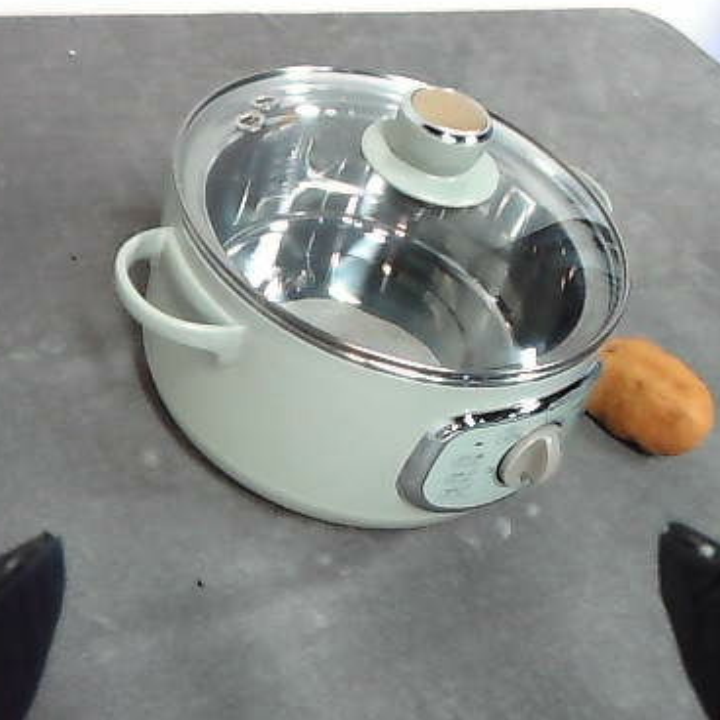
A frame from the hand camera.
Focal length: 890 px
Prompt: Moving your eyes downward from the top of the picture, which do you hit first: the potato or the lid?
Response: the lid

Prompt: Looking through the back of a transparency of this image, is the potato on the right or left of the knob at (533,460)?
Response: left

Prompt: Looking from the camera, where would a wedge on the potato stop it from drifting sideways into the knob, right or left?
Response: left

